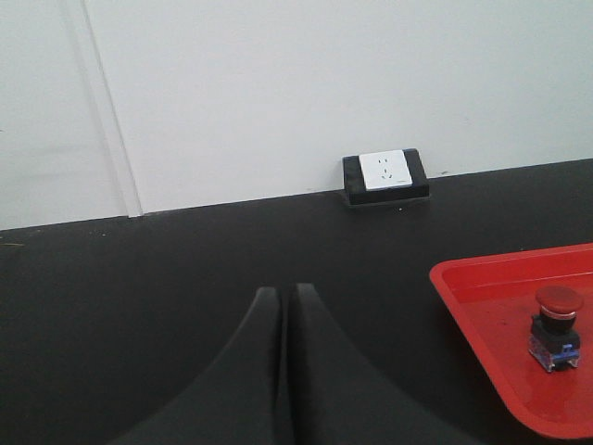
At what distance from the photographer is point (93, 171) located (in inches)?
35.89

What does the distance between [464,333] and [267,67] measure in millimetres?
579

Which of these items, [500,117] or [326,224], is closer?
[326,224]

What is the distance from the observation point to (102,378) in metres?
0.511

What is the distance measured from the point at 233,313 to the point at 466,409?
0.961 feet

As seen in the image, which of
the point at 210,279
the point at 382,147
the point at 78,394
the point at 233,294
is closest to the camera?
the point at 78,394

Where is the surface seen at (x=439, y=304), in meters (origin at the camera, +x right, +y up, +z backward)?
(0.182, -0.123, -0.548)

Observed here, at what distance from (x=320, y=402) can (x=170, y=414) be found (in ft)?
0.072

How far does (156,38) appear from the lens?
0.816 m

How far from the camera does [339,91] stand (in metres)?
0.861

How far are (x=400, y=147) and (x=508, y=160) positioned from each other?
0.218m

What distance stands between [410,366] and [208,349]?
0.226 metres

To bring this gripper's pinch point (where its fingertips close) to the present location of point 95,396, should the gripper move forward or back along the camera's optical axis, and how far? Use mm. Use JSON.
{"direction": "forward", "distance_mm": 367}

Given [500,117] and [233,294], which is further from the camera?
[500,117]

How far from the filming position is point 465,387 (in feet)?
1.405

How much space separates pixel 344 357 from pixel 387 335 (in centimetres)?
45.4

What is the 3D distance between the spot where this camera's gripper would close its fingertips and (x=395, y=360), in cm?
39.2

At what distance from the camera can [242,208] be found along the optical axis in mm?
906

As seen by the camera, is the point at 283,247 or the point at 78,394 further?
the point at 283,247

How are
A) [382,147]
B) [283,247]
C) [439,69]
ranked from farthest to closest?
[382,147] > [439,69] > [283,247]

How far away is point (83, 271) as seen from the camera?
29.48 inches

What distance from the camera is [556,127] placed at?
2.947 feet

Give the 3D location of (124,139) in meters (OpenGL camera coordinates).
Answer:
(-0.312, 0.119, -0.888)

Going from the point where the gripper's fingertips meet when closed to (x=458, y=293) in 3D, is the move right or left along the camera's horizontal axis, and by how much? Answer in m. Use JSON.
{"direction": "right", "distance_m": 0.208}

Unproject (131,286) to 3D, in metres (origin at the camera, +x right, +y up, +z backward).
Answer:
(-0.231, -0.127, -0.683)

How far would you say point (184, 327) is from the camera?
1.893 feet

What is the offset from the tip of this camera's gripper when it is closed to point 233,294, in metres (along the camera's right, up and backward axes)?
(-0.074, -0.098, -0.511)
